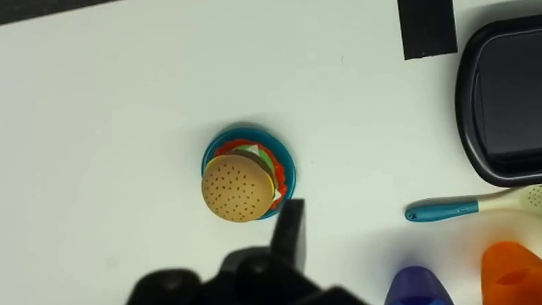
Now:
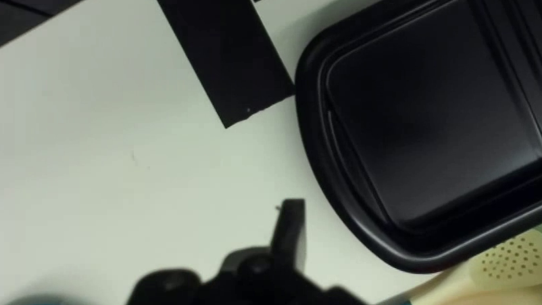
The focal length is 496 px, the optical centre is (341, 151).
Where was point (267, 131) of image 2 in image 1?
[429, 70]
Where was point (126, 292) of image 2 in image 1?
[307, 140]
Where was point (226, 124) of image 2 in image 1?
[406, 58]
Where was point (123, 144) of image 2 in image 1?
[339, 50]
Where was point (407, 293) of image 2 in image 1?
[477, 196]
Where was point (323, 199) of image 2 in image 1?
[453, 123]
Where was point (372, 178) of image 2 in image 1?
[484, 120]
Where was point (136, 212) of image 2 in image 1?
[331, 94]
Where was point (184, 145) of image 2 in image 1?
[375, 62]
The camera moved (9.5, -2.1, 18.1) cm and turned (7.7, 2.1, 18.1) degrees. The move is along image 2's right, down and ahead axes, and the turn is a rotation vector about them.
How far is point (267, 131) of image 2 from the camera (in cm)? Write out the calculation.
Match in image 1: (429, 70)
Lens distortion: small
Without the rotation = (429, 70) rotated by (-7.7, -2.1, -18.1) degrees = (391, 117)
Parallax in x = 391 − 267 = 124 px
Pixels from centre = 391 − 341 = 50 px
Depth = (focal length × move right − pixels from centre × move ahead) ÷ parallax = (496 × 9.5 − 50 × 18.1) ÷ 124 = (4712 − 905) ÷ 124 = 3807 ÷ 124 = 30.7 cm
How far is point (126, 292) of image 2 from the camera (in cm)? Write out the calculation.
Match in image 1: (307, 140)
Lens distortion: small
Without the rotation = (307, 140) rotated by (-7.7, -2.1, -18.1) degrees = (297, 220)
Parallax in x = 297 − 126 = 171 px
Pixels from centre = 297 − 341 = -44 px
Depth = (focal length × move right − pixels from centre × move ahead) ÷ parallax = (496 × 9.5 − (-44) × 18.1) ÷ 171 = (4712 − (-796.4)) ÷ 171 = 5508.4 ÷ 171 = 32.2 cm
